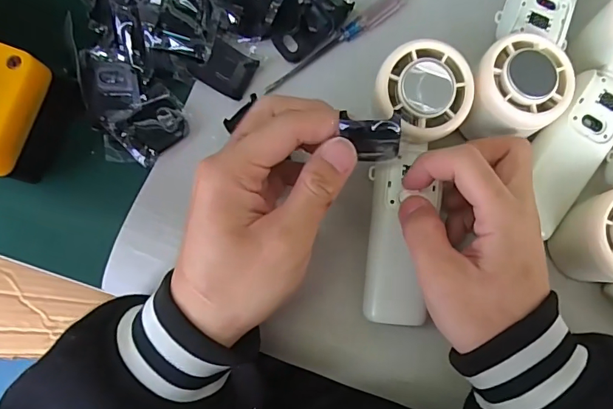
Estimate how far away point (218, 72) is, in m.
0.284
